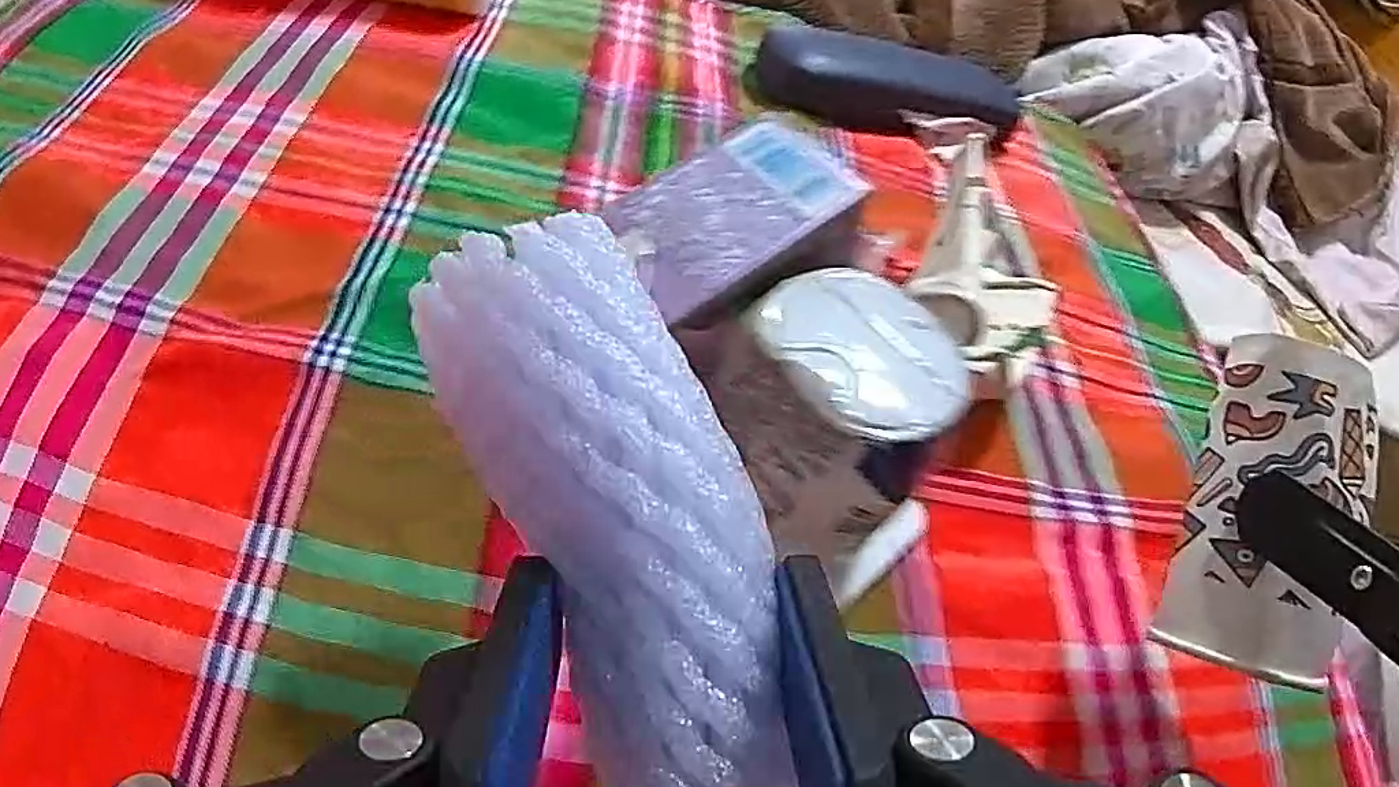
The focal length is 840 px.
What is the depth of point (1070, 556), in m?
0.23
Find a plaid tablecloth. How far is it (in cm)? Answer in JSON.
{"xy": [40, 390], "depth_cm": 16.3}
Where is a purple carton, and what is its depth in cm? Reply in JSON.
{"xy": [735, 216], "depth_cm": 18.6}
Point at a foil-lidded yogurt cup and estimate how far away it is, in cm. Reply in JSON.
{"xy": [857, 361], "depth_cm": 16.7}
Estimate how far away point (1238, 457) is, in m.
0.16
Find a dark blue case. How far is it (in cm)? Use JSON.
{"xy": [880, 79], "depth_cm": 35.6}
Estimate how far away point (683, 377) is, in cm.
12.6
